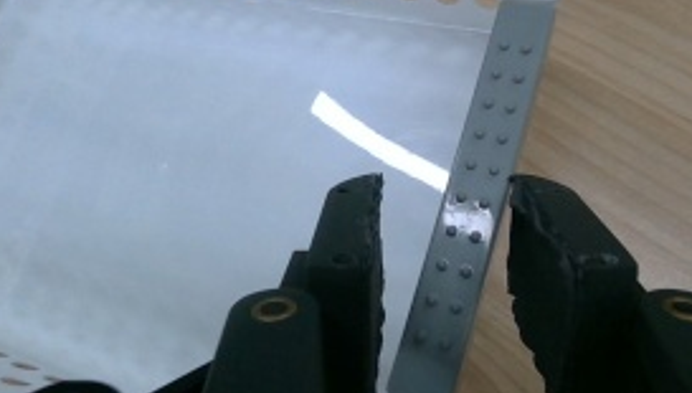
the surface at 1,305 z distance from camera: 21.4 cm
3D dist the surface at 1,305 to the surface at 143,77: 9.9 cm
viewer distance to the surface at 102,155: 22.6 cm
